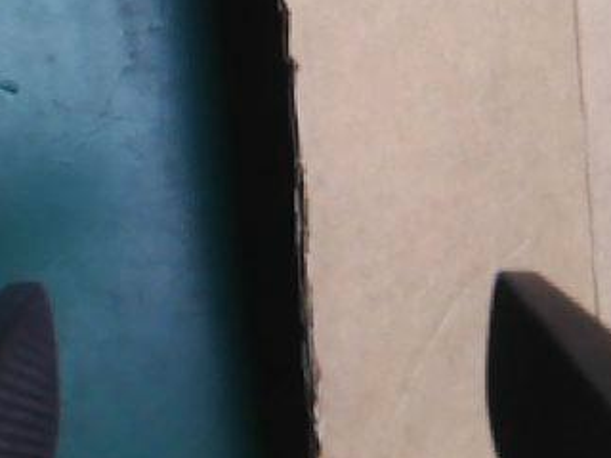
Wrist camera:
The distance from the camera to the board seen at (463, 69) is 0.208 m.
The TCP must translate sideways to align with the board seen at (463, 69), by 0.043 m right.
